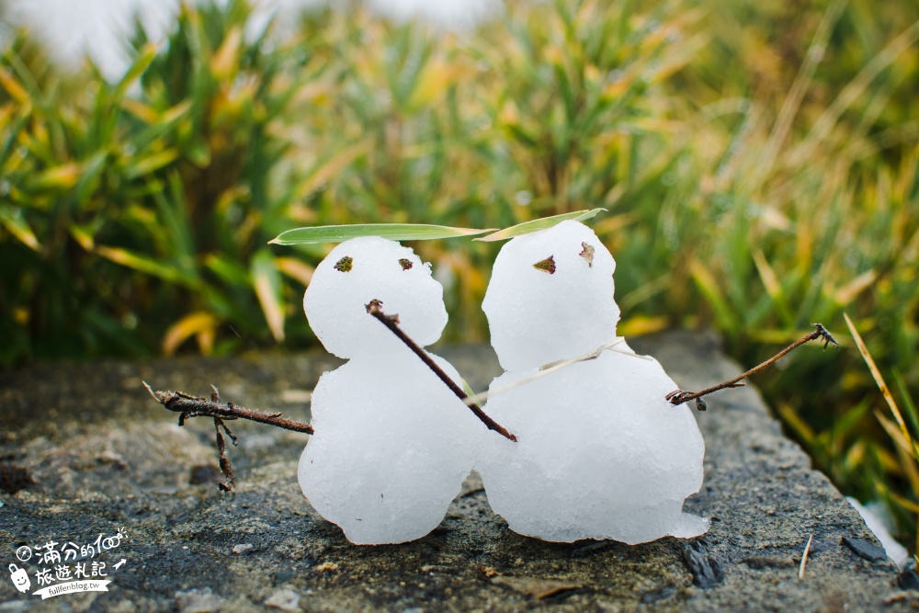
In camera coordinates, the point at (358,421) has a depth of 37.2 centimeters.
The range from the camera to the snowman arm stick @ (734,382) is 36.9 centimeters.
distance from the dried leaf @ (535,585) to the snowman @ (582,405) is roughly 6.1 centimeters
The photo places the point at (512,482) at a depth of 37.3 centimeters.
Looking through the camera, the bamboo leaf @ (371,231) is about 38.5 centimeters away.
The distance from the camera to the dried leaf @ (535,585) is 36.3 centimeters.
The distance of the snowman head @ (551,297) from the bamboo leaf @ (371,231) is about 6.9 centimeters.
